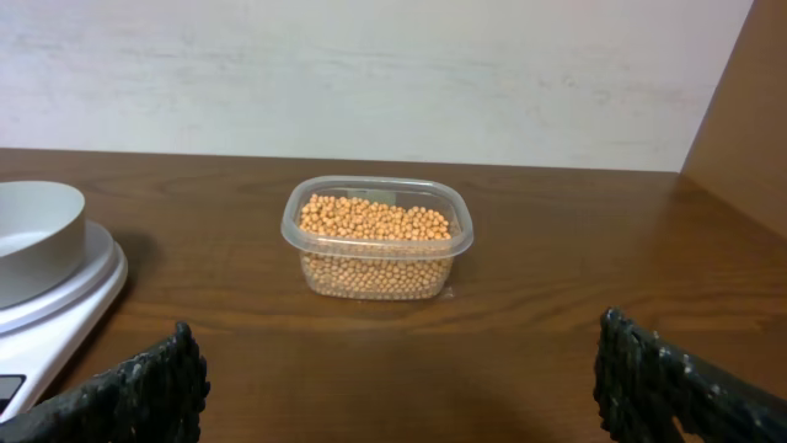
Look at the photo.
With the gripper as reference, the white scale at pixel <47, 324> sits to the left.
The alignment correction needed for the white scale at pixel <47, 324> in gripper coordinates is 24 centimetres to the left and 11 centimetres down.
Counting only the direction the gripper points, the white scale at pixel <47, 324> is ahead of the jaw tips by 15 centimetres.
